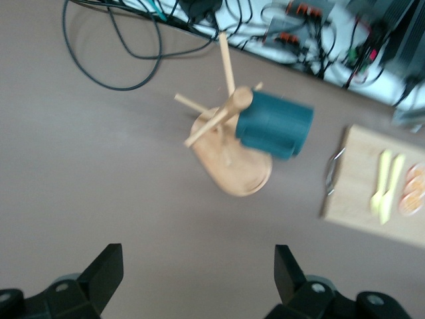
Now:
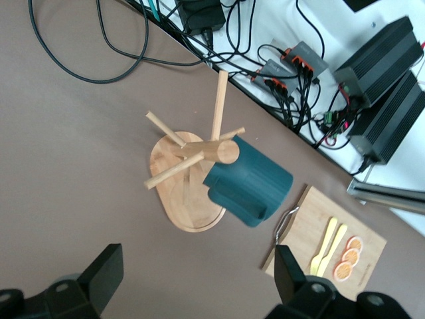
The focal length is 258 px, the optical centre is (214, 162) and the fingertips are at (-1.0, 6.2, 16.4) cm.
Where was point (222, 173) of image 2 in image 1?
[247, 122]
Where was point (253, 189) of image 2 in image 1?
[278, 129]
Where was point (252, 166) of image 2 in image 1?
[272, 110]
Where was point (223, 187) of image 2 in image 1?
[251, 134]
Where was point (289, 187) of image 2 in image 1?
[311, 119]
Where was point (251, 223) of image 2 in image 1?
[283, 158]
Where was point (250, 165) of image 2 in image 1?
[270, 109]
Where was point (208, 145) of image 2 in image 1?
[228, 101]
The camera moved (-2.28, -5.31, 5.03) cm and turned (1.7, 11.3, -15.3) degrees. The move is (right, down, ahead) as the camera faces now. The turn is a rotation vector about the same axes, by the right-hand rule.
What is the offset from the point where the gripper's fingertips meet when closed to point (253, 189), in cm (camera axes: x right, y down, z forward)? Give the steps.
In image 1: (278, 129)
Lens distortion: small
Corrected for the turn = (278, 129) rotated by (-1.7, -11.3, 15.3) degrees = (231, 148)
Shift in y = 148 - 189 = -41 px
Pixels from centre = 148 - 162 = -14 px
Depth = (focal length * move down - pixels from centre * move ahead) / shift = (258 * (-5.31) - (-14) * 5.03) / (-41) = (-1369.98 - (-70.42)) / (-41) = -1299.56 / (-41) = 31.7 cm
Right of the camera = (x - centre x) * depth / focal length = (253 - 214) * 31.7 / 258 = 4.8 cm
Down from the camera = (y - centre y) * depth / focal length = (189 - 162) * 31.7 / 258 = 3.3 cm
Offset = (right, down, depth) - fingertips = (4.8, 3.3, 31.7) - (-1.0, 6.2, 16.4) = (5.8, -2.9, 15.3) cm
Between the fingers? no
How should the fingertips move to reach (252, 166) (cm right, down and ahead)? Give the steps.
In image 1: (272, 110)
Lens distortion: small
Corrected for the turn = (272, 110) rotated by (-1.7, -11.3, 15.3) degrees = (231, 129)
Shift in y = 129 - 166 = -37 px
Pixels from centre = 129 - 162 = -33 px
Depth = (focal length * move down - pixels from centre * move ahead) / shift = (258 * (-5.31) - (-33) * 5.03) / (-37) = (-1369.98 - (-165.99)) / (-37) = -1203.99 / (-37) = 32.5 cm
Right of the camera = (x - centre x) * depth / focal length = (252 - 214) * 32.5 / 258 = 4.8 cm
Down from the camera = (y - centre y) * depth / focal length = (166 - 162) * 32.5 / 258 = 0.5 cm
Offset = (right, down, depth) - fingertips = (4.8, 0.5, 32.5) - (-1.0, 6.2, 16.4) = (5.8, -5.7, 16.1) cm
Between the fingers? no
